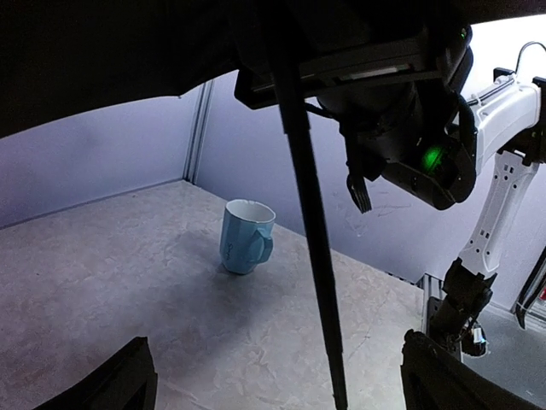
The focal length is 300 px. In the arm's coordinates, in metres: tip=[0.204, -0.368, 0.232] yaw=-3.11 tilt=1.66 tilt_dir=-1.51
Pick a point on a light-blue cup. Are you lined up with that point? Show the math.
Light-blue cup: pixel (246, 237)
Spot straight below the gripper: below the picture
Error right in the picture ≈ -0.010 m
Error up in the picture ≈ 0.348 m
Picture right, in the arm's axes = (cos(yaw), sin(yaw)) = (cos(-3.11), sin(-3.11)) = (-1.000, -0.032)
Picture up, in the arm's axes = (-sin(yaw), cos(yaw)) = (0.032, -1.000)
Move = error right × picture right + error up × picture up = -0.010 × (-1.000, -0.032) + 0.348 × (0.032, -1.000) = (0.021, -0.348) m
Goal = tip + move = (0.204, -0.368) + (0.021, -0.348) = (0.225, -0.716) m
Distance to move = √(0.021² + (-0.348)²) = 0.349 m
Lined up (within 0.02 m)? 0.349 ≥ 0.02, so no
